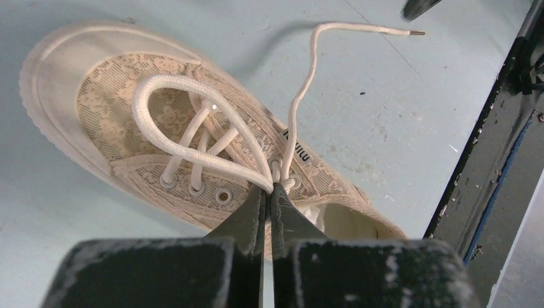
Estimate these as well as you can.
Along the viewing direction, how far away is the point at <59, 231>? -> 175 millimeters
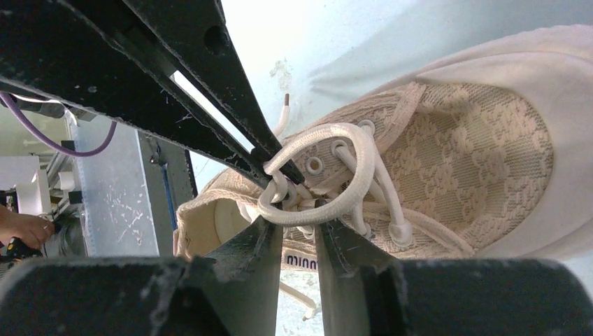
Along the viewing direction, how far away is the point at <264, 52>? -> 252 millimeters
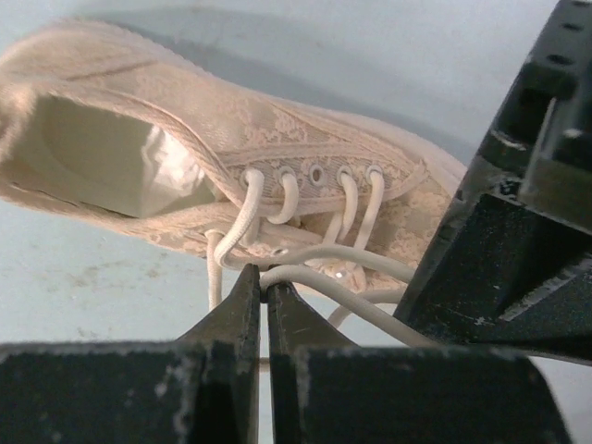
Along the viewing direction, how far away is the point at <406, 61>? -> 217 millimeters
